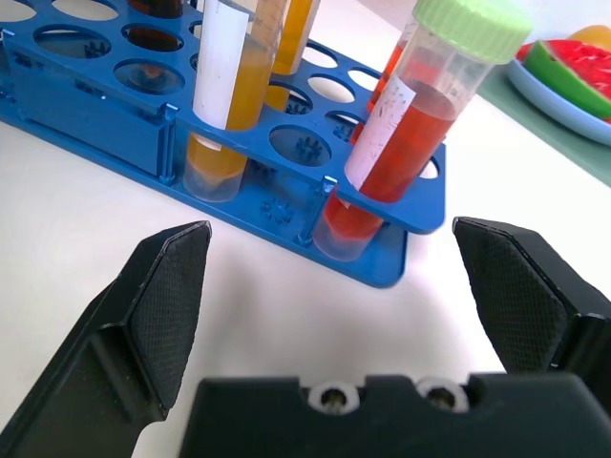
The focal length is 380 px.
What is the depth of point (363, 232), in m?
0.172
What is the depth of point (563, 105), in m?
0.375
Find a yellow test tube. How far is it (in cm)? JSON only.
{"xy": [241, 29], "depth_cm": 12.6}
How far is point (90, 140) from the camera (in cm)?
17.2
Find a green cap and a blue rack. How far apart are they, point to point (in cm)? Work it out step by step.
Green cap: pixel (489, 29), depth ≈ 10.6 cm
Blue rack: pixel (67, 93), depth ≈ 15.9 cm
Gap in the image plane ≈ 15.1 cm
Depth gap = 15.9 - 10.6 = 5.3 cm
Total distance = √(gap in the image plane² + depth gap²) = √(15.1² + 5.3²) = 16.0 cm
